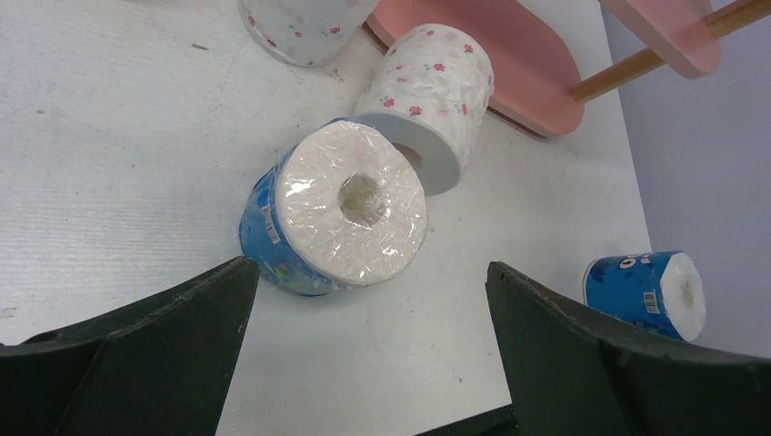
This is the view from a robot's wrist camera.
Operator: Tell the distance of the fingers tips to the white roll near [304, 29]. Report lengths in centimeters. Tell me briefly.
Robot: Measured at the fingertips, my distance to the white roll near [304, 29] is 25.6 centimeters.
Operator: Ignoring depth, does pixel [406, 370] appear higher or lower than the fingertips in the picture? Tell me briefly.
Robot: Pixel [406, 370] is lower in the picture.
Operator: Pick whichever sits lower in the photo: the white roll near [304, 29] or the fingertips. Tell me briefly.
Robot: The fingertips are lower in the photo.
